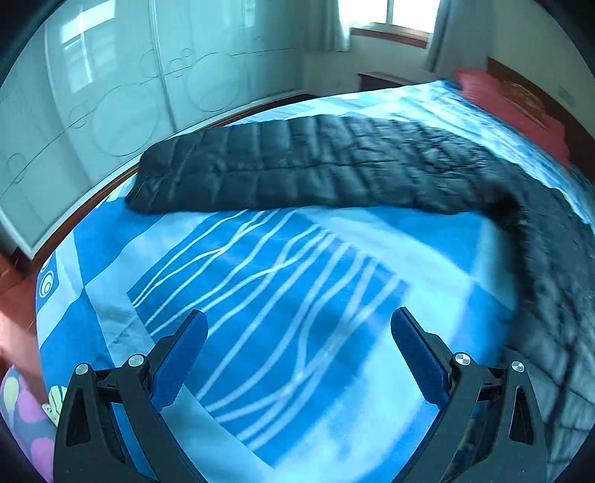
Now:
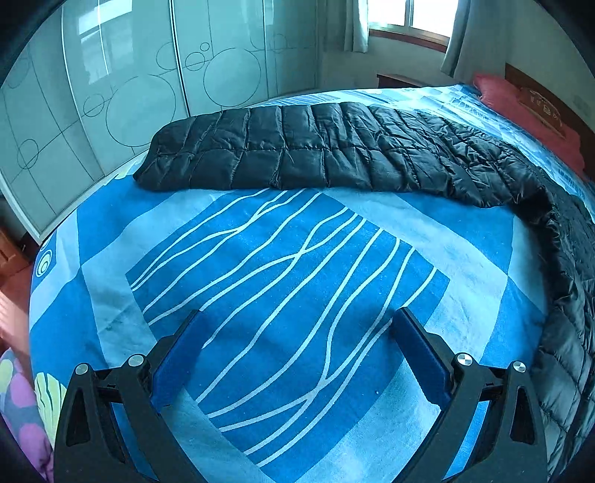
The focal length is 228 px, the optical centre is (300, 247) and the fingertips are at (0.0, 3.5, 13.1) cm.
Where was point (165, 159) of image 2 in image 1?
[153, 182]
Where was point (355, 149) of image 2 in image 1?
[327, 166]
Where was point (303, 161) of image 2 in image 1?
[278, 181]
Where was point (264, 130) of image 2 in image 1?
[242, 150]
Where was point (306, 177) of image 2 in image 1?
[280, 197]
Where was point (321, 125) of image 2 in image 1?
[296, 142]
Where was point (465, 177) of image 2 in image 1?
[431, 186]
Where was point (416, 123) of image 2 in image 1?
[388, 132]
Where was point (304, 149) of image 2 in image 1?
[279, 168]
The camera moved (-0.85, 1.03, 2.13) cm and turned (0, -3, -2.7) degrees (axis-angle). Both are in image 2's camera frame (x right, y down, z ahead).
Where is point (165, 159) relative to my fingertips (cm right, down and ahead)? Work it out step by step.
Same point in image 1: (153, 182)
Lens distortion: too large to triangulate
Depth by eye ≈ 18.3 cm
Right of the camera ≈ -13.2 cm
Down from the camera ≈ -8.6 cm
From the fingertips = (right, down, depth) - fingertips = (-13.2, -8.6, 18.3) - (0.0, 3.5, 13.1) = (-13.2, -12.1, 5.2) cm
Between the fingers? no
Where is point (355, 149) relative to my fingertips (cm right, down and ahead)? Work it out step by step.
Same point in image 1: (327, 166)
Lens distortion: too large to triangulate
Depth by eye ≈ 18.1 cm
Right of the camera ≈ 4.8 cm
Down from the camera ≈ -8.5 cm
From the fingertips = (right, down, depth) - fingertips = (4.8, -8.5, 18.1) - (0.0, 3.5, 13.1) = (4.8, -12.0, 5.0) cm
Between the fingers? no
